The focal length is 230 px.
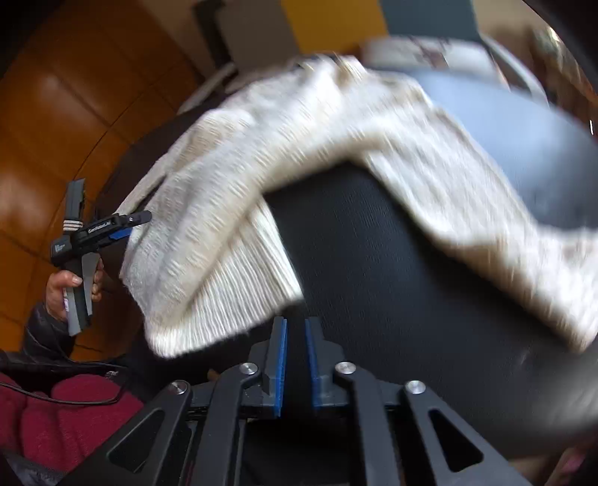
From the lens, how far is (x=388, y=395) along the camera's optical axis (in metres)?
0.066

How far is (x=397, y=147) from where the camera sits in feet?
0.676

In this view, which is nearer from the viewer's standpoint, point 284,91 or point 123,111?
point 284,91

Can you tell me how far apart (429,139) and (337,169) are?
0.377 feet

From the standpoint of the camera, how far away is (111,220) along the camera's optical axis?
0.236m

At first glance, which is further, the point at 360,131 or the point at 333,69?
the point at 333,69

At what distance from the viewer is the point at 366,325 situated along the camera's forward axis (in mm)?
165

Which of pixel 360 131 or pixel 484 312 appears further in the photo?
pixel 360 131

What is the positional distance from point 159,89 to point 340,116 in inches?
55.45

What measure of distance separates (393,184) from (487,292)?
0.131m

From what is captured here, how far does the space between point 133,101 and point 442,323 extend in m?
1.549

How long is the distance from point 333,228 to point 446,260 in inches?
4.16

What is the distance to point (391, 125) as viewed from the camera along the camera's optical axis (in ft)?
0.718

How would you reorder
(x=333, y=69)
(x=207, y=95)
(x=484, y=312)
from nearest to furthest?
(x=484, y=312) → (x=333, y=69) → (x=207, y=95)

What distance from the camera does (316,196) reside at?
0.230 meters

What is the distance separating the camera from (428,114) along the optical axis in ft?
0.696

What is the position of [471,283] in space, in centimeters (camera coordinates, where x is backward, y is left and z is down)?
(-14.2, -14.1, 1.9)

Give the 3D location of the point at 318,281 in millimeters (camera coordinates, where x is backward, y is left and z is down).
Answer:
(-194, -21, 18)

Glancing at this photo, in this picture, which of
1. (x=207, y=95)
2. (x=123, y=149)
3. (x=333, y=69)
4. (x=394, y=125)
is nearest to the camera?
(x=394, y=125)

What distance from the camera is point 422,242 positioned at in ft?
0.562

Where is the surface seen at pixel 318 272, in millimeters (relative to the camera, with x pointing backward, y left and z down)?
(-197, -21, 11)

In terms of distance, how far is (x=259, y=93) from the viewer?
1.196 ft

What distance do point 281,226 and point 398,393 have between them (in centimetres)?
19.0
